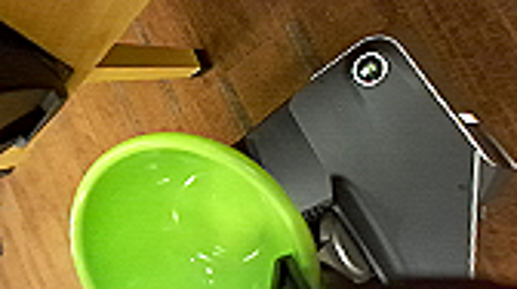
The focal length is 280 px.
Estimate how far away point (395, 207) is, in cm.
47.1
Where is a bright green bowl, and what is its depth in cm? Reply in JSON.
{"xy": [186, 219], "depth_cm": 16.9}
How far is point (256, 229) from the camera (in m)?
0.157
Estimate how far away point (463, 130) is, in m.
0.400
